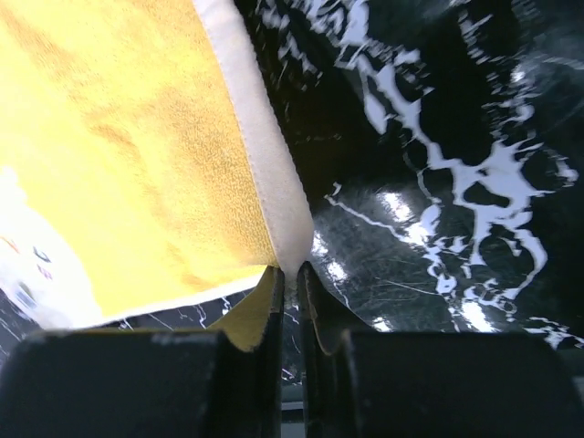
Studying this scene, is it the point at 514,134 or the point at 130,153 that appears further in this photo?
the point at 130,153

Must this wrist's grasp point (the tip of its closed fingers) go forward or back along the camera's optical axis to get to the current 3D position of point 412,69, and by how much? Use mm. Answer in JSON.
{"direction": "back", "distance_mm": 20}

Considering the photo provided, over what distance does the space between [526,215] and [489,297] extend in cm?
4.6

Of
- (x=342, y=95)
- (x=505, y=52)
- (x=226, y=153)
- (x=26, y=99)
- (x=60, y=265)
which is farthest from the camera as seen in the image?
(x=60, y=265)

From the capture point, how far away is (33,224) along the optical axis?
0.285m

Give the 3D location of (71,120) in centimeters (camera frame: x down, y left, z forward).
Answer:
(-6.0, 13.1, 20.6)

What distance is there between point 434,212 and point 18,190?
29.3cm

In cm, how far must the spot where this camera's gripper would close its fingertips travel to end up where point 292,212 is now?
2.5

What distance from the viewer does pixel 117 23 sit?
6.36 inches

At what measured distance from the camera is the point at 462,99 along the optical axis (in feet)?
0.418

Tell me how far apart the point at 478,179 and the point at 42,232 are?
1.037 ft

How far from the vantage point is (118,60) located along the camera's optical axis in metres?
0.172

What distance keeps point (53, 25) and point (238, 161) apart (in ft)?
0.385

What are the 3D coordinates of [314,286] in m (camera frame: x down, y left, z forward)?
(0.020, -0.006, 0.113)

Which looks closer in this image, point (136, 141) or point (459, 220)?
point (459, 220)

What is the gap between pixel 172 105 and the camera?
0.169 metres

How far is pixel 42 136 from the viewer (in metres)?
0.224

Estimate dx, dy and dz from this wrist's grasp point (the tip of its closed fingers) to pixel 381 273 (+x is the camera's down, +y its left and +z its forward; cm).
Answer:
(0.7, -4.6, 3.5)

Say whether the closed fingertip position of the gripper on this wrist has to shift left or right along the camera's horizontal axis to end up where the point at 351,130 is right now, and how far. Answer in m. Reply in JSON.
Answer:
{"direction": "right", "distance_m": 0.025}

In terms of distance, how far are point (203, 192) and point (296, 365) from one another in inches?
5.84

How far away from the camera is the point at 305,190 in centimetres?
17.6

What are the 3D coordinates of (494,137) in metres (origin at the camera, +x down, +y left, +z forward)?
(-0.031, -0.073, 0.130)

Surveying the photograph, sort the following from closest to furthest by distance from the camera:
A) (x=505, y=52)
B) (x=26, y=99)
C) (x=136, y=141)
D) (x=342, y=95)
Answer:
1. (x=505, y=52)
2. (x=342, y=95)
3. (x=136, y=141)
4. (x=26, y=99)

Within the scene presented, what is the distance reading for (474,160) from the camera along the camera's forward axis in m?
0.137

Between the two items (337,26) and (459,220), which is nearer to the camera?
(337,26)

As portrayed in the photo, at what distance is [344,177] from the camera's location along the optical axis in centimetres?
16.3

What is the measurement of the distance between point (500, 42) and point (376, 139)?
5.3 cm
